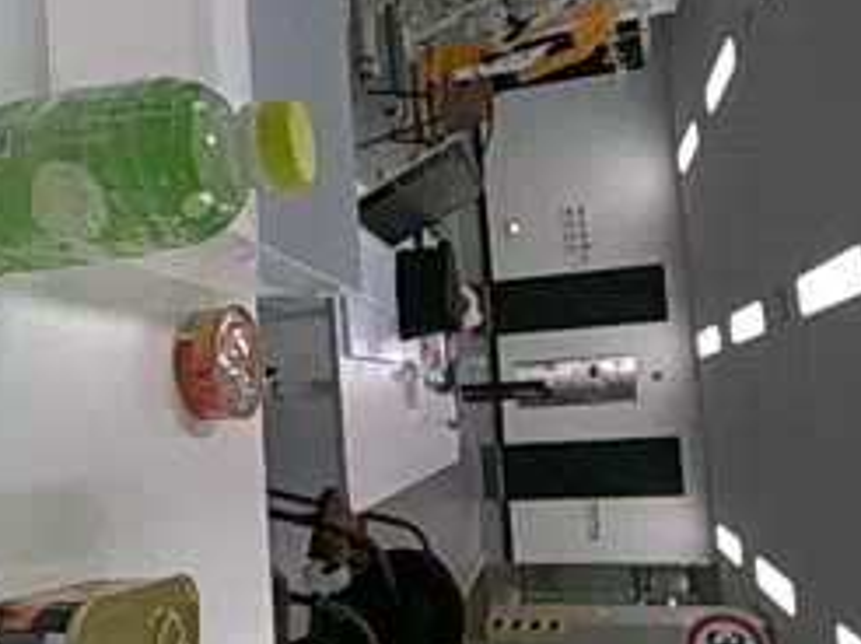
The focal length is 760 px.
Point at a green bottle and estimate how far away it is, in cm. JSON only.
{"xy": [82, 176], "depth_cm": 25.9}
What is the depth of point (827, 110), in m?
4.614
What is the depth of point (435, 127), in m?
4.813
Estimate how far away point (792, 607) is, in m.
5.868
